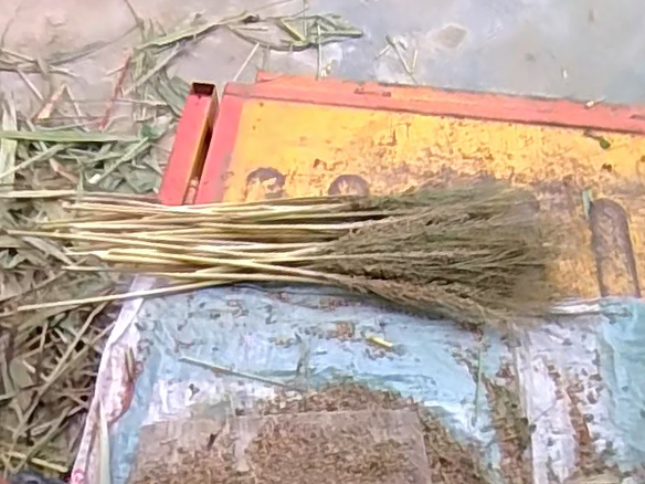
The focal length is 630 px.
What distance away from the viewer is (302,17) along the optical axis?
2.083 m

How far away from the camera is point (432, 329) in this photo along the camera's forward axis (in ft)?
2.619

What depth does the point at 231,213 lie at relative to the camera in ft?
2.836

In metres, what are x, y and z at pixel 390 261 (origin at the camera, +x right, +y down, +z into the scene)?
(0.087, 0.025, 0.801)

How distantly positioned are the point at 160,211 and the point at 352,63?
4.188ft

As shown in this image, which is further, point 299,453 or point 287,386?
point 287,386

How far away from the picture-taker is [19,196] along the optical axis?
1537mm

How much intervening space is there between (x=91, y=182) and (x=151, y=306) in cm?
94.1

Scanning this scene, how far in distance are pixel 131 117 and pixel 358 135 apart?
3.277 feet

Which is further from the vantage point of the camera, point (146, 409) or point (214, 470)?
point (146, 409)

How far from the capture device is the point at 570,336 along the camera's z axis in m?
0.801

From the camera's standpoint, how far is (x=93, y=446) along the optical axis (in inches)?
28.27

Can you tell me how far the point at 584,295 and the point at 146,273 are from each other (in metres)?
0.581

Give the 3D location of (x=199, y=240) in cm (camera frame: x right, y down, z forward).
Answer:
(-16.7, -0.2, 85.8)

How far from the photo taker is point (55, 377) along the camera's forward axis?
128.7 centimetres

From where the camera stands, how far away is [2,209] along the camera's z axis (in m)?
1.499

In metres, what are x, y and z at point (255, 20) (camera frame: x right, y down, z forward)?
(-0.215, -0.714, 2.037)

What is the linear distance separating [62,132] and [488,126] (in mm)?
1202

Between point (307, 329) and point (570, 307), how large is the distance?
0.346 metres

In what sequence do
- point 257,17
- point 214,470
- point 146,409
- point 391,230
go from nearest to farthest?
point 214,470 → point 146,409 → point 391,230 → point 257,17

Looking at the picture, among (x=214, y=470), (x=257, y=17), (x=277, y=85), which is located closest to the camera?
(x=214, y=470)

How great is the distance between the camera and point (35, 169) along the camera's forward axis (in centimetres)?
159.4
